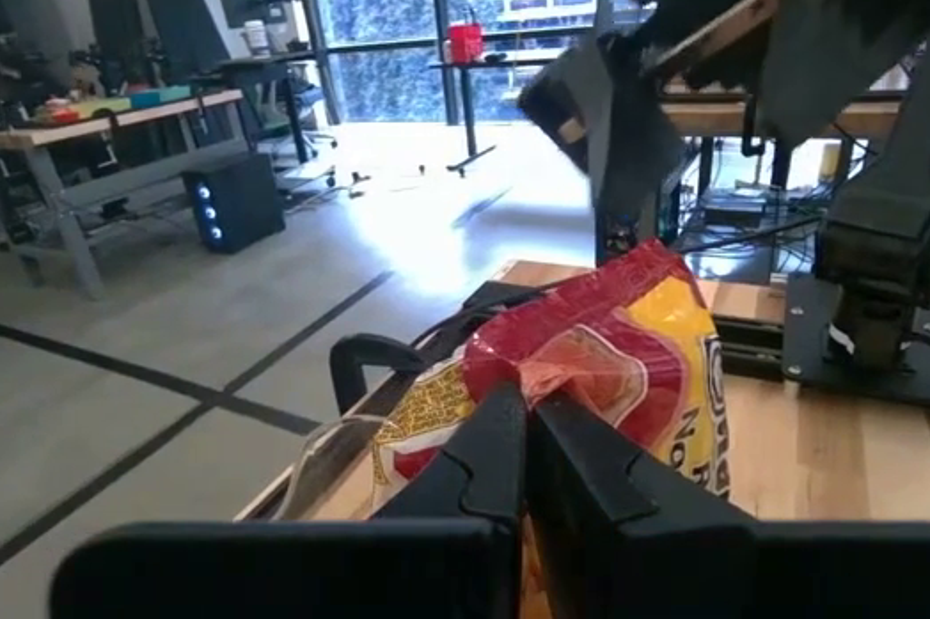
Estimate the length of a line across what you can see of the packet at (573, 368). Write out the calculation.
Real span ≈ 6.2 cm
Endpoints: (437, 368), (719, 368)
Apparent span = 719 − 437 = 282 px
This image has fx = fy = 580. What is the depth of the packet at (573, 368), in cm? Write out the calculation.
Distance from the camera = focal length × real span / apparent span = 580 × 6.2 / 282 = 12.8 cm
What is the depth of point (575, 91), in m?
0.216
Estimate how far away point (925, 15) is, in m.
0.156
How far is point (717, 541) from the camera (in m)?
0.039
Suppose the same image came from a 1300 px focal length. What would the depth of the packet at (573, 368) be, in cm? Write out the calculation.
Distance from the camera = focal length × real span / apparent span = 1300 × 6.2 / 282 = 28.6 cm
